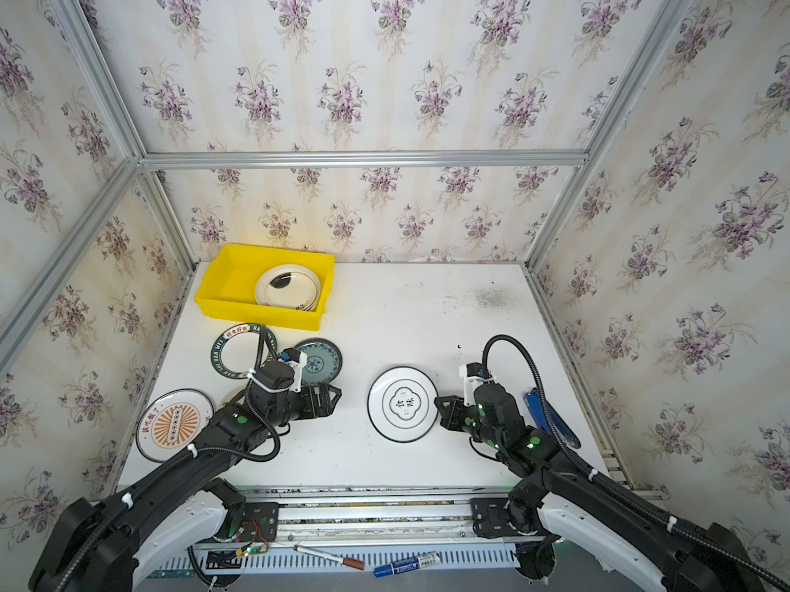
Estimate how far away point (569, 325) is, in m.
1.11
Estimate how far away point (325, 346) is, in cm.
101.6
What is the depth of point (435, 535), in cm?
73.4
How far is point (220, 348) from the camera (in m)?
1.01
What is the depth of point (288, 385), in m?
0.64
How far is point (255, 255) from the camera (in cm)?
118.3
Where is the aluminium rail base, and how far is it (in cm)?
(280, 532), 73.1 cm
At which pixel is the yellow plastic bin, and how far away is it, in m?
(276, 287), 1.109 m
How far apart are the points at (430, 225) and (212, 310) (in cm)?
73.8
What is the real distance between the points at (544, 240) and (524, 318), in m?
0.29
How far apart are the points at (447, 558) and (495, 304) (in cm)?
70.4
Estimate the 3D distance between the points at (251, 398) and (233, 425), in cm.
5.8
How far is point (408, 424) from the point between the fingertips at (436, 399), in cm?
8.9
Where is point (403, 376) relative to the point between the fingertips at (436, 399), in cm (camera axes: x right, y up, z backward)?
-6.8, 4.0, -6.5
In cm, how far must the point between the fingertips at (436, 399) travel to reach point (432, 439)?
10.3
